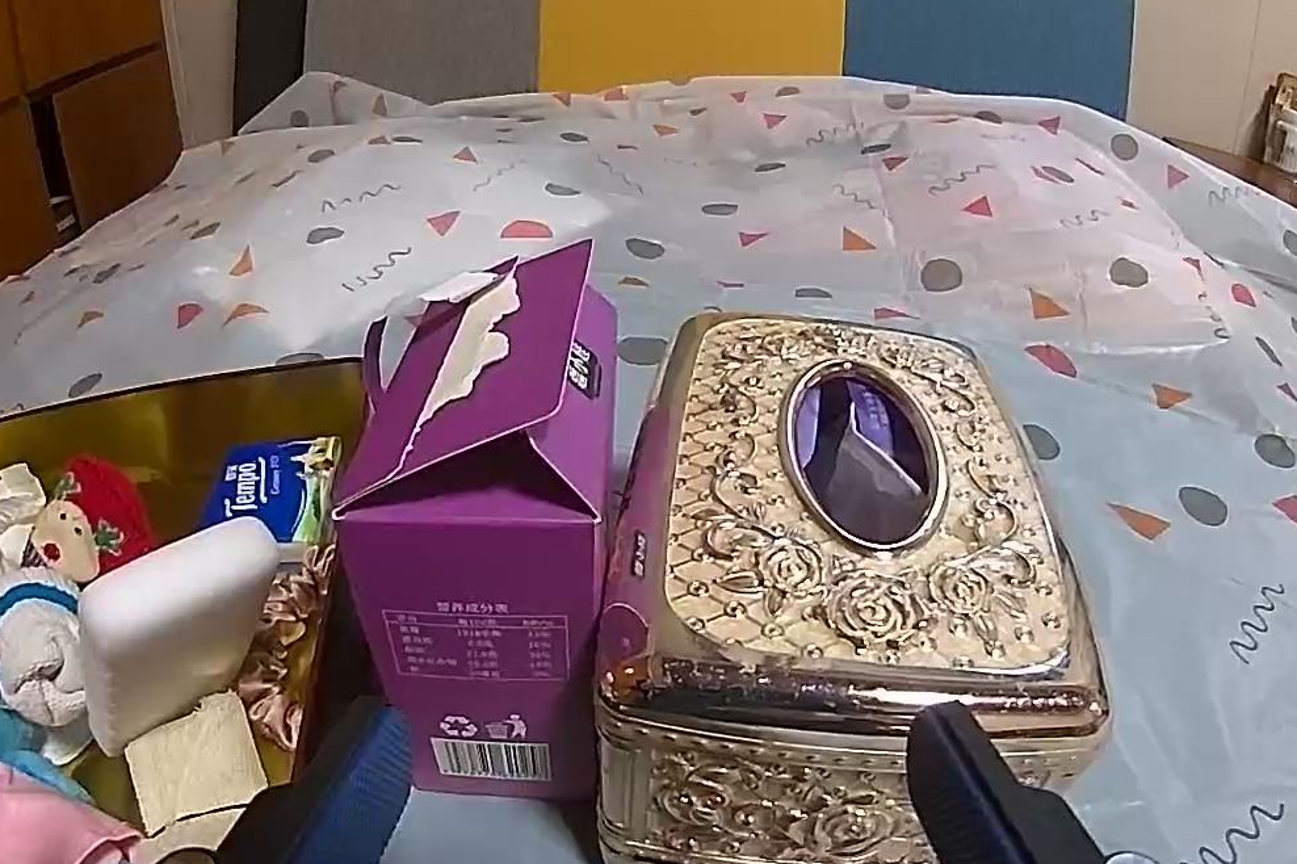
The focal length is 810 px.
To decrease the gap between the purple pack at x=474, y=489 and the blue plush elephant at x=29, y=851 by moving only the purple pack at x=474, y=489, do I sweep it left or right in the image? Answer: Left
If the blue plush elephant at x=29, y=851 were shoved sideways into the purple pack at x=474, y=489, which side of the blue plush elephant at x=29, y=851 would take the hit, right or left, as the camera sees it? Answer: Right
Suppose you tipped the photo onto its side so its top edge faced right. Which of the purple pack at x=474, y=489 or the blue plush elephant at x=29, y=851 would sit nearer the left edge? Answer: The blue plush elephant
